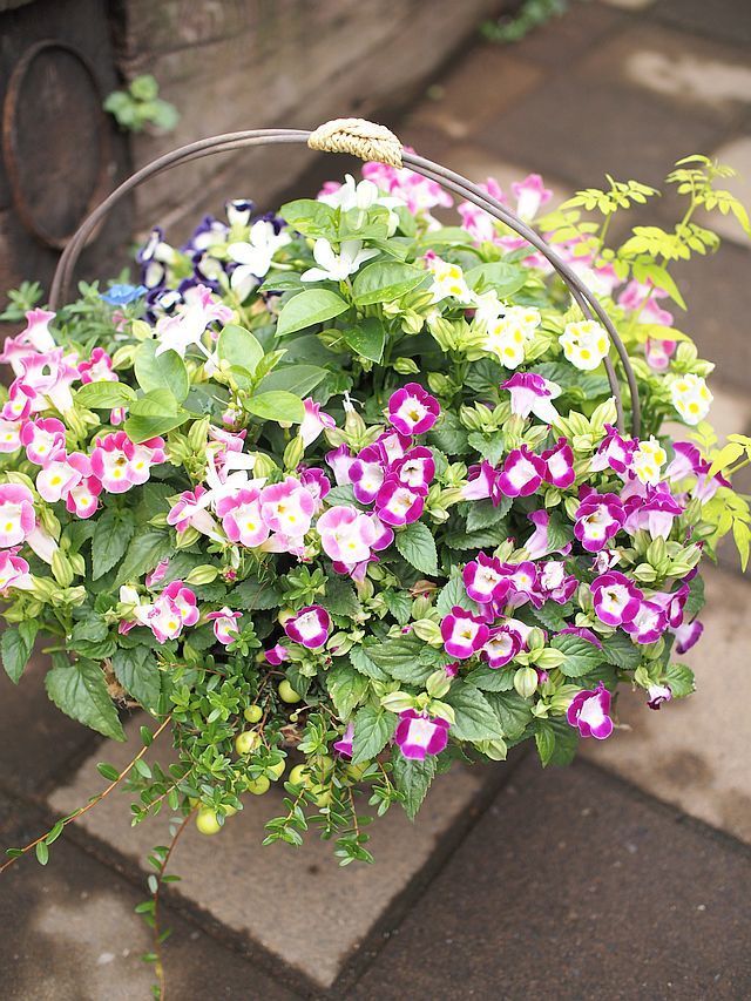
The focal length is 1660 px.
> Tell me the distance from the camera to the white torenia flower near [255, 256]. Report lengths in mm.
1019 millimeters
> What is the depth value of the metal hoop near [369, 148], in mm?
921 millimeters
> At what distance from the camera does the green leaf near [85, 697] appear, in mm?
958 millimeters
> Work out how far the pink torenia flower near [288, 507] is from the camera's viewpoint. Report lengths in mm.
908 millimeters
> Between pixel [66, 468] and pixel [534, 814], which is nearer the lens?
pixel [66, 468]
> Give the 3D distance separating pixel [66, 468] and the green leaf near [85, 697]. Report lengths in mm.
134 millimeters
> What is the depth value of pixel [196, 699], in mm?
946 millimeters
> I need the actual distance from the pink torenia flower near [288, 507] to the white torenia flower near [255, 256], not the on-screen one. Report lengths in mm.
191 millimeters
